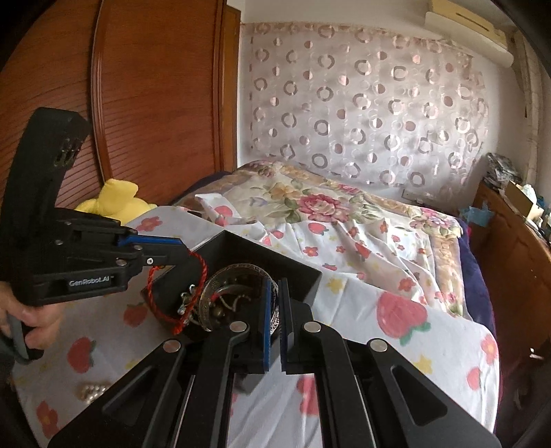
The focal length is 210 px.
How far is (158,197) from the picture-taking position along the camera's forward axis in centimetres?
90.0

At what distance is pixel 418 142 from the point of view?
1350 millimetres

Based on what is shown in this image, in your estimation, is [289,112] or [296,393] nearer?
[296,393]

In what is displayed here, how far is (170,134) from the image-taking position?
2.741 feet

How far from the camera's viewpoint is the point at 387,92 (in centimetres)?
126.0

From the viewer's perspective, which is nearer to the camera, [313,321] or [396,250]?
[313,321]

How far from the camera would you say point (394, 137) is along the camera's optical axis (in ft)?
4.736

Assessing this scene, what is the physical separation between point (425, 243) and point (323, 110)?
4.625 feet

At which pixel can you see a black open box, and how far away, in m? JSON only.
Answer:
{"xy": [293, 267], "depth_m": 0.210}

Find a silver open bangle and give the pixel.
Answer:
(224, 276)

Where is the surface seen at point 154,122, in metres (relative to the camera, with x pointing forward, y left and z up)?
(0.728, 0.525, 0.479)

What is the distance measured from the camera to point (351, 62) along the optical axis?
49.11 inches

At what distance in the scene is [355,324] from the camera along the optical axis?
20.9 cm

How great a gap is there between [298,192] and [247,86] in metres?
1.450

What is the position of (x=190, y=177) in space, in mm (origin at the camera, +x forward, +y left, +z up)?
(1059, 452, 297)

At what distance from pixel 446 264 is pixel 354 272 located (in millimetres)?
452

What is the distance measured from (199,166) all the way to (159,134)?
13.20 inches

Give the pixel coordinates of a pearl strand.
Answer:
(91, 391)

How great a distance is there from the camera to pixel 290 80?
1.554 m

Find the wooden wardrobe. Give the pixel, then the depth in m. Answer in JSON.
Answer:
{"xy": [155, 103], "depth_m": 0.687}

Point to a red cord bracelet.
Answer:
[179, 303]

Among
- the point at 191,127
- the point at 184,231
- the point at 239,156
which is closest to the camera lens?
the point at 184,231

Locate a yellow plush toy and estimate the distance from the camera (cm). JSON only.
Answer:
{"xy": [114, 200], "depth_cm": 50.4}
